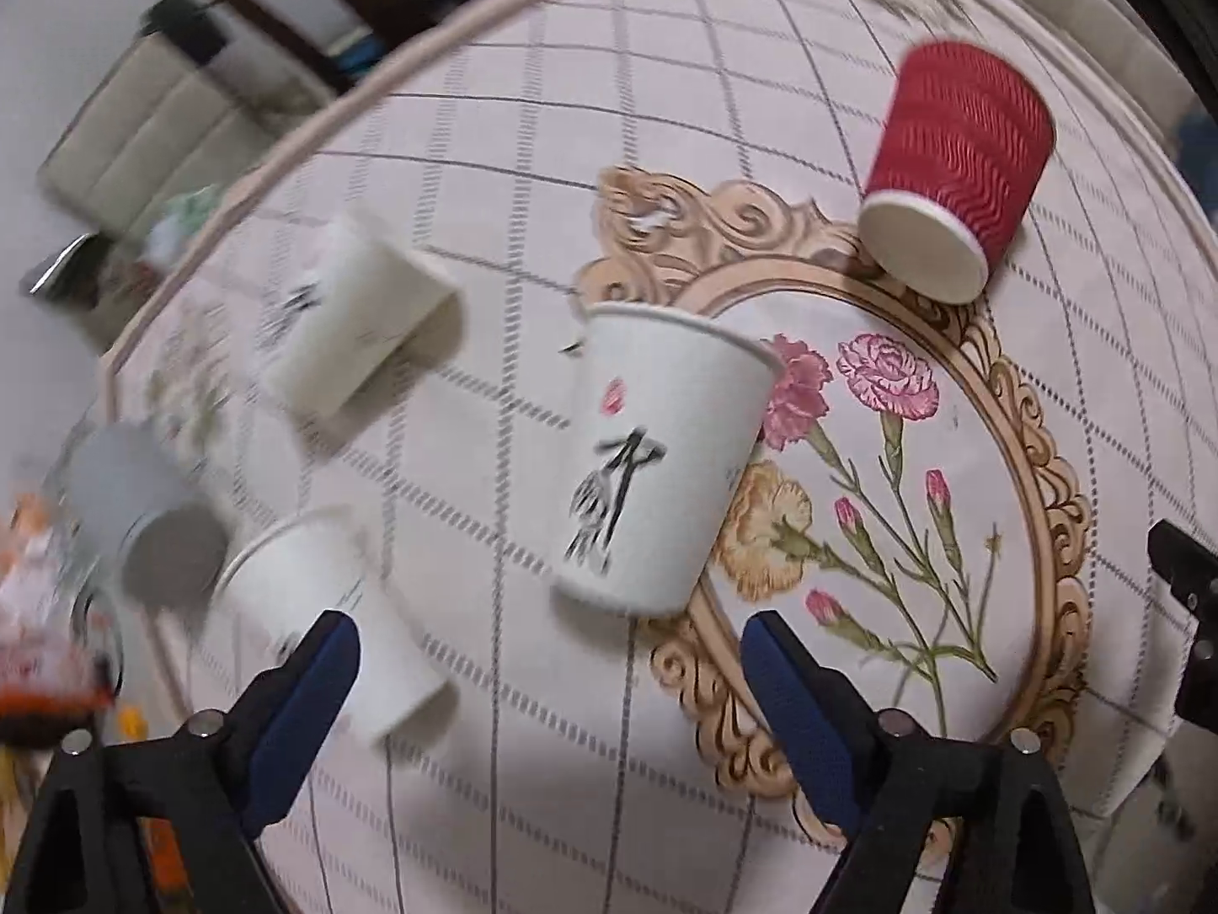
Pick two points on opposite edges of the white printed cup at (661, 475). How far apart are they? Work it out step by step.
Physical size ≈ 9.3 cm
Edges: (638, 614), (690, 313)
Size in pixels = √((690 - 638)² + (614 - 313)²) = 305 px
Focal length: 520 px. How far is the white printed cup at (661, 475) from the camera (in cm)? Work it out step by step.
Depth = focal length · physical size / size in pixels = 520 · 9.3 / 305 = 15.9 cm
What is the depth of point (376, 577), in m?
0.223
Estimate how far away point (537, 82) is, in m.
0.245
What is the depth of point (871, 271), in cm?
17.9
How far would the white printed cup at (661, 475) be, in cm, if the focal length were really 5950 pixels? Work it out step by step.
Depth = focal length · physical size / size in pixels = 5950 · 9.3 / 305 = 181.4 cm
